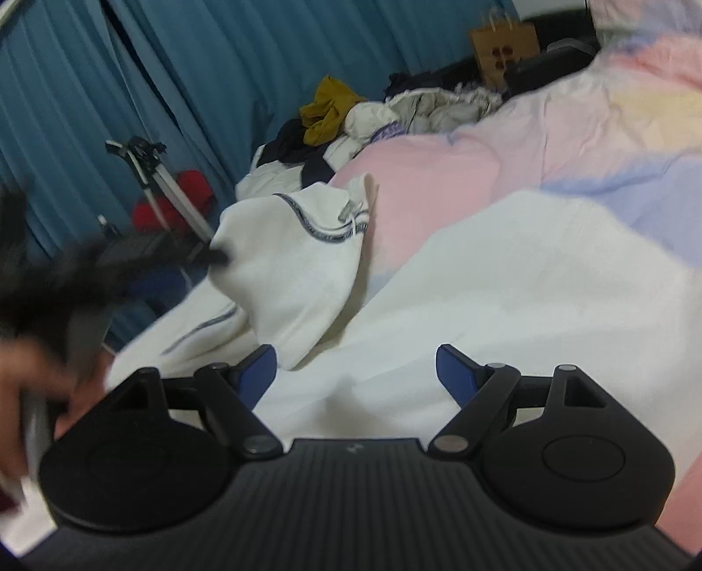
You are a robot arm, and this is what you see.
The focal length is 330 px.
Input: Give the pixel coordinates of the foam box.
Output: I'd need a view that shows the foam box, and this one doesn't.
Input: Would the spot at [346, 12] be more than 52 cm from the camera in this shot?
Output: yes
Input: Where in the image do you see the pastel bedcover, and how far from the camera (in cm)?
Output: [614, 132], 28.3 cm
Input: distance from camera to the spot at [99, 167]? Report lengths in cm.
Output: 116.9 cm
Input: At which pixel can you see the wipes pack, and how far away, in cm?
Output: I can't answer that: there isn't a wipes pack in the photo.
